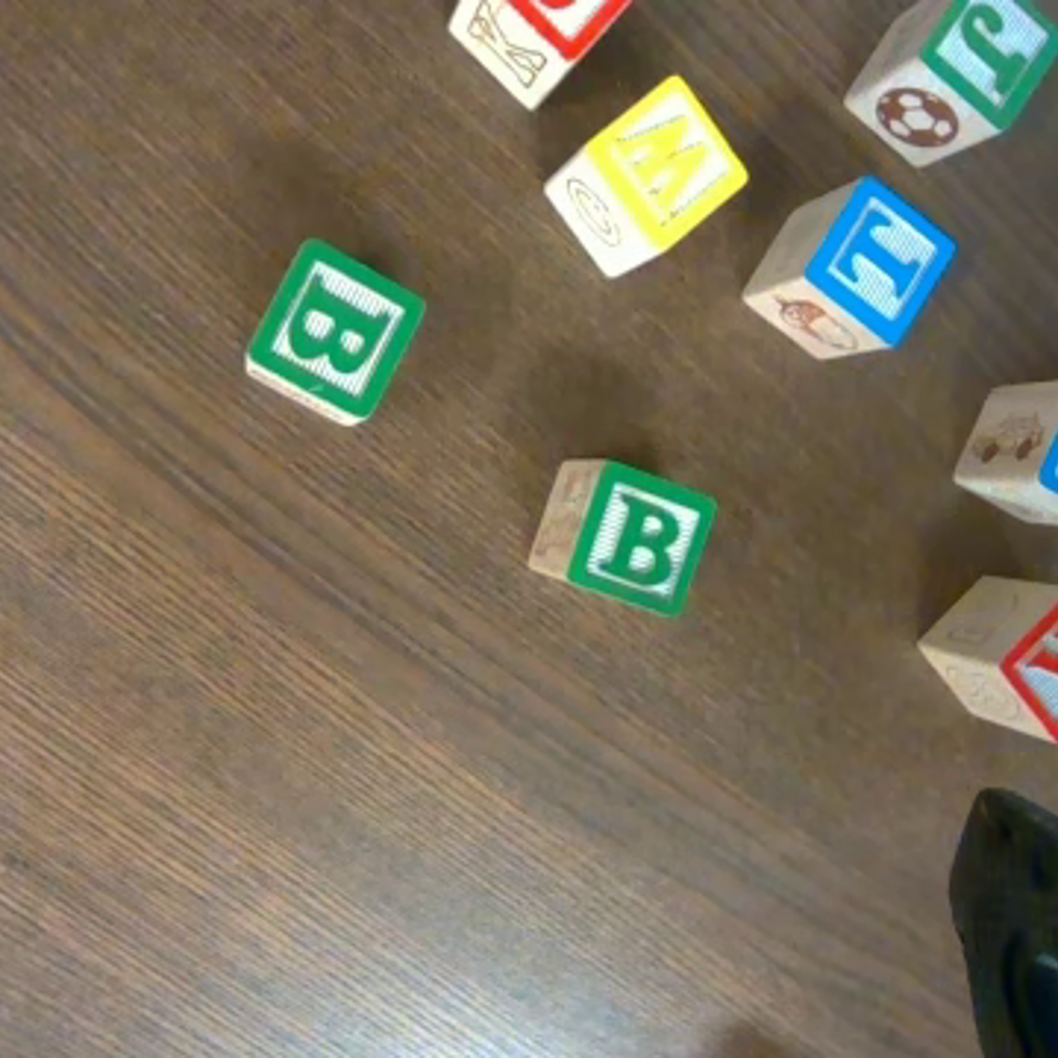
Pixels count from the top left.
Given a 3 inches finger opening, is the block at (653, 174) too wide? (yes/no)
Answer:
No.
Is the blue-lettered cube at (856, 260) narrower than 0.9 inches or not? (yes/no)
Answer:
No.
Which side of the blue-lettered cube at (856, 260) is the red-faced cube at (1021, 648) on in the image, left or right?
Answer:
Right.
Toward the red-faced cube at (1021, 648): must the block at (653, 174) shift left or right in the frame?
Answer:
Right.
